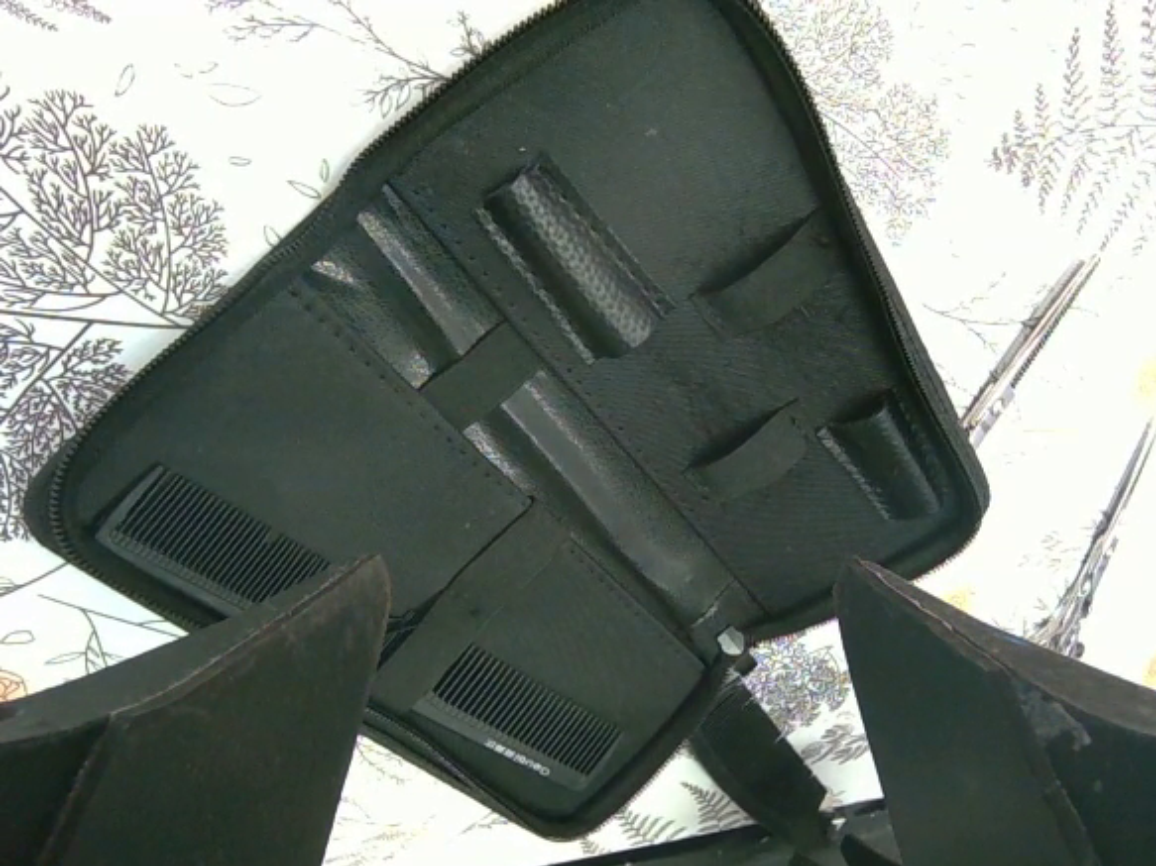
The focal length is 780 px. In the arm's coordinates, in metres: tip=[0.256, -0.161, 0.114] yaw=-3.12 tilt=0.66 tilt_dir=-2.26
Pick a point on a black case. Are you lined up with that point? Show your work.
Black case: pixel (583, 361)
Spot straight below the gripper: (476, 438)
Offset right in the image ≈ 0.029 m
Offset up in the image ≈ 0.021 m
Image right, in the arm's axes = (cos(yaw), sin(yaw)) = (cos(-3.12), sin(-3.12)) = (-1.000, -0.022)
Image up, in the arm's axes = (-sin(yaw), cos(yaw)) = (0.022, -1.000)
Move = offset right × image right + offset up × image up = 0.029 × (-1.000, -0.022) + 0.021 × (0.022, -1.000) = (-0.029, -0.022) m
New position = tip + move = (0.256, -0.161) + (-0.029, -0.022) = (0.227, -0.183) m
Distance to move = √((-0.029)² + (-0.022)²) = 0.036 m
Lined up (within 0.02 m)? 0.036 ≥ 0.02, so no
